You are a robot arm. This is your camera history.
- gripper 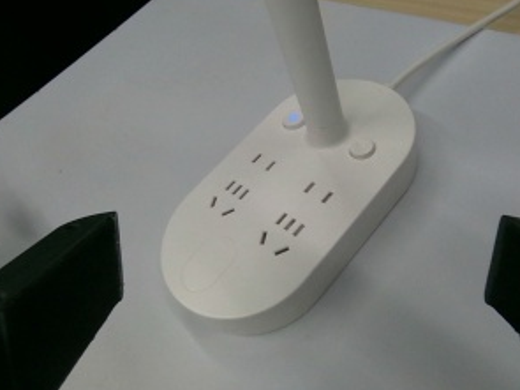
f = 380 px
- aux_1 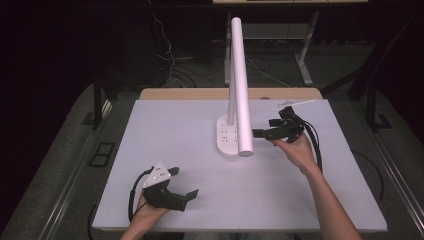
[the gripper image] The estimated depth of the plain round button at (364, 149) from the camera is 214 mm.
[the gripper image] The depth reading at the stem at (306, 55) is 180 mm.
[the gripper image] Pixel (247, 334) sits 205 mm from the camera.
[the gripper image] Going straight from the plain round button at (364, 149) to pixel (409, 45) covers 137 mm.
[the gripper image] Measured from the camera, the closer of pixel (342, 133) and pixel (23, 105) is pixel (342, 133).
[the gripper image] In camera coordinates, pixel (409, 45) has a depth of 298 mm.
